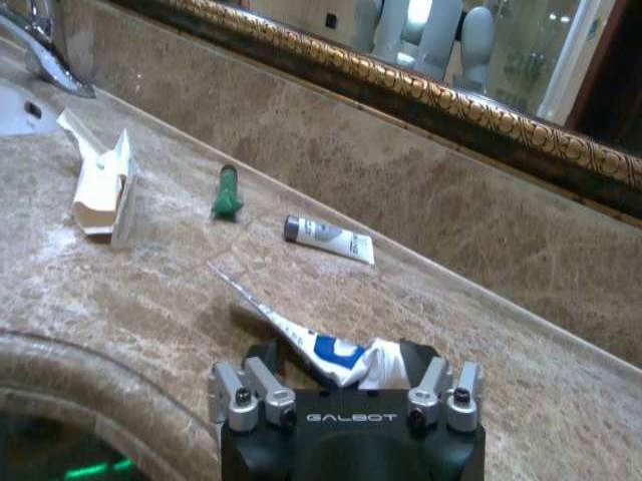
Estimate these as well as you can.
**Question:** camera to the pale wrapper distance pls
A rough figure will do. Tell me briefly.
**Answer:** Looks like 301 mm.

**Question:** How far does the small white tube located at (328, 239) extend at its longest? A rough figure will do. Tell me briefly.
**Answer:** I'd say 117 mm.

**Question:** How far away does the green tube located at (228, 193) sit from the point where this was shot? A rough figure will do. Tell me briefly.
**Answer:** Looks like 378 mm.

